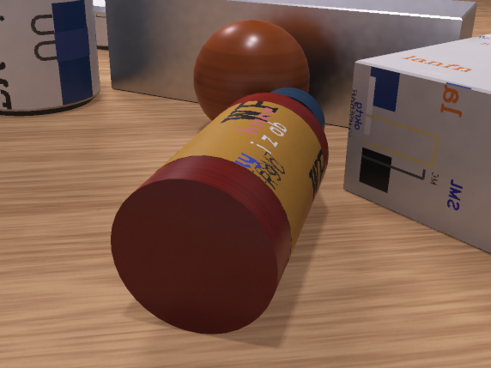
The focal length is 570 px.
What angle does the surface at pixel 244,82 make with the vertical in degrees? 13 deg
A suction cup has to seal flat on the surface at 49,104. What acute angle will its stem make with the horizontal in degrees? 2 deg
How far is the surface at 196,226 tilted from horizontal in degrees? 90 deg
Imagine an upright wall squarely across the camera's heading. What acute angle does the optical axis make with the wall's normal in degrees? 25 deg
